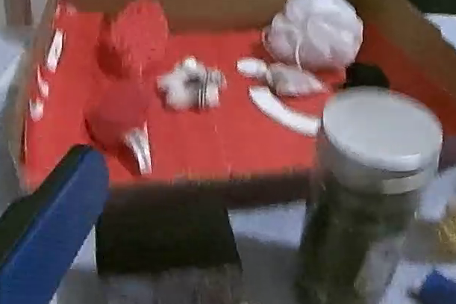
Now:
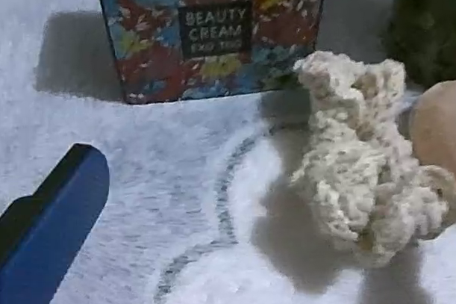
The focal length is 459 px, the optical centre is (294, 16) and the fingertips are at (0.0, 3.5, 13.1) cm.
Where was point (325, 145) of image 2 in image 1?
out of view
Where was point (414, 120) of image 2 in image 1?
out of view
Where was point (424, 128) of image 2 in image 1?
out of view
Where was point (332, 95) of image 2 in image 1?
out of view
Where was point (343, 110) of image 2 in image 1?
out of view
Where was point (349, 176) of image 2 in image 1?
out of view
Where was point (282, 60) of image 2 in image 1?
out of view
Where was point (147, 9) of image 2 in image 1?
[133, 299]
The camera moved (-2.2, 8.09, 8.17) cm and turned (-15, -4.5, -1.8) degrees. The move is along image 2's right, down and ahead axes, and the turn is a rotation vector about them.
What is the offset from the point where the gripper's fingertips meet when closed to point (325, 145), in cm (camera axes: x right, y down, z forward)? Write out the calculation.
Same point in image 1: out of view, so can't triangulate
Estimated depth ≈ 12.6 cm
Right of the camera = (x - centre x) · depth / focal length = (325 - 294) · 12.6 / 459 = 0.9 cm
Down from the camera = (y - centre y) · depth / focal length = (145 - 16) · 12.6 / 459 = 3.5 cm
Offset = (right, down, depth) - fingertips = (0.9, 3.5, 12.6) - (0.0, 3.5, 13.1) = (0.9, 0.0, -0.5) cm
Between the fingers? yes
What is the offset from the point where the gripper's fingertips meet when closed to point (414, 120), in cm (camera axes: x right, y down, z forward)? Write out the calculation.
Same point in image 1: out of view, so can't triangulate
Estimated depth ≈ 14.3 cm
Right of the camera ≈ 3.9 cm
Down from the camera ≈ 3.4 cm
Offset = (right, down, depth) - fingertips = (3.9, 3.4, 14.3) - (0.0, 3.5, 13.1) = (3.9, -0.1, 1.2) cm
Between the fingers? maybe
